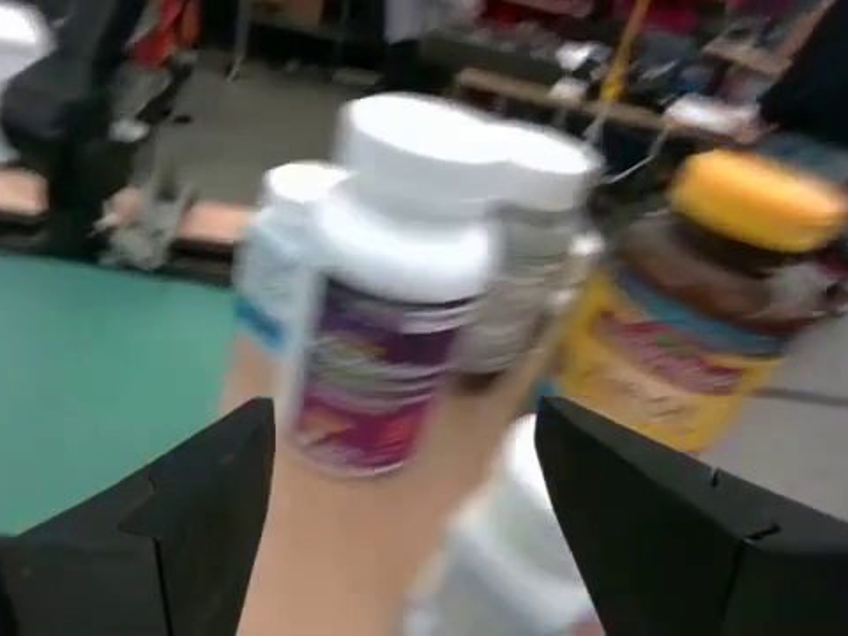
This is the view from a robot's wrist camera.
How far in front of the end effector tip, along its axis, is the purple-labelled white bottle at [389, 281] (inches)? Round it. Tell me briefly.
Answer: Around 2 in to go.
